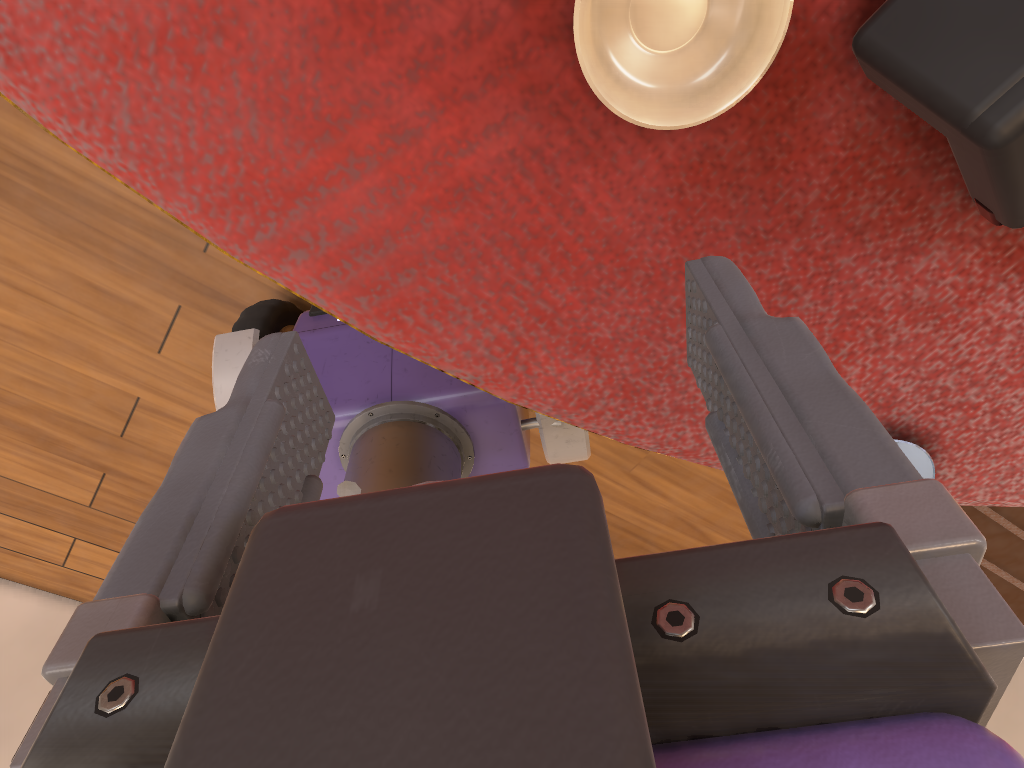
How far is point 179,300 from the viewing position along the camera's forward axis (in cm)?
120.4

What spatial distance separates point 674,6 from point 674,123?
0.165ft

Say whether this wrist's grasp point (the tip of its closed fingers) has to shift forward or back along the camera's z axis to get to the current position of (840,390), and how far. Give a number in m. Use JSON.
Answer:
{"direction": "back", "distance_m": 0.055}

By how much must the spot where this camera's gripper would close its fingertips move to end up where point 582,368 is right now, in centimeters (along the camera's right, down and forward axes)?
(4.8, 0.0, 25.3)

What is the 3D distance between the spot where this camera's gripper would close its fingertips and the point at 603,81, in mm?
182

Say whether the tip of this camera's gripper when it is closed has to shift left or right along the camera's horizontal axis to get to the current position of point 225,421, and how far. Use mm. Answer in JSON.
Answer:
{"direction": "left", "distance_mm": 52}

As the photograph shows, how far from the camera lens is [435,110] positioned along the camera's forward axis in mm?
315

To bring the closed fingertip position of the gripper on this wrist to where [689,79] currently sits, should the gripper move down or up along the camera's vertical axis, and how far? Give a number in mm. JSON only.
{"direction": "up", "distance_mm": 131}

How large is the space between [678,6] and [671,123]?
5.0cm

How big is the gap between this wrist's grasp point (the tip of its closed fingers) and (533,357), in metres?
0.247

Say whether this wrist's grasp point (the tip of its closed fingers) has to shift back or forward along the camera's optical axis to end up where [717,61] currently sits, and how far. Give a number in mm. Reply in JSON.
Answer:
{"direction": "forward", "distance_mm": 137}

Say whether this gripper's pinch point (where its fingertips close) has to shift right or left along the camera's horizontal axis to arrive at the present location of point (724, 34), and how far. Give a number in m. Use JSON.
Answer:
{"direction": "right", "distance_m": 0.099}

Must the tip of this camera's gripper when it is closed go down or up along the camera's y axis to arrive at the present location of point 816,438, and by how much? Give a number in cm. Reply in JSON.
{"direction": "down", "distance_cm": 1.8}

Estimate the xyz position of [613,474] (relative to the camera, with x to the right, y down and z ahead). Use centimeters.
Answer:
(23.8, 21.2, 151.4)

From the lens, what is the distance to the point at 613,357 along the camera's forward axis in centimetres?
40.6

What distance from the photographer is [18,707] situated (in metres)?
1.502

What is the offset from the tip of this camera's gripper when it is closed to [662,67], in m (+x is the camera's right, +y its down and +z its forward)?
(0.073, -0.136, 0.141)

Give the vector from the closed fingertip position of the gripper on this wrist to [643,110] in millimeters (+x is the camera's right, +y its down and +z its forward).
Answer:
(63, -114, 134)

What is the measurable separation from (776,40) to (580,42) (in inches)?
3.26

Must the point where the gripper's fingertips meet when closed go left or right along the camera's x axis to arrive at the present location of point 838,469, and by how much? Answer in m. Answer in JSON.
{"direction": "right", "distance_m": 0.049}
